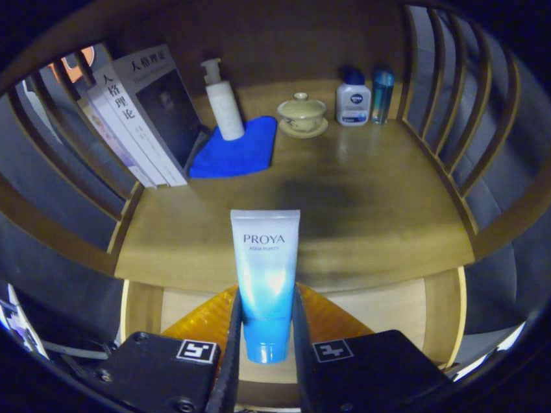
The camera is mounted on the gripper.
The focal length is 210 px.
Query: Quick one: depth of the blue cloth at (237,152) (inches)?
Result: I'd estimate 12.8 in.
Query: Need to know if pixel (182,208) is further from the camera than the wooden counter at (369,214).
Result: yes
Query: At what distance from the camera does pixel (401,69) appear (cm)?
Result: The camera is 24.6 cm from pixel (401,69).
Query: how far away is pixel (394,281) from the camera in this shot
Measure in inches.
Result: I'd say 7.4 in.
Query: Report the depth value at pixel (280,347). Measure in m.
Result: Estimated at 0.121 m.
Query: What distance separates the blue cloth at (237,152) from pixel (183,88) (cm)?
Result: Approximately 18.6 cm.
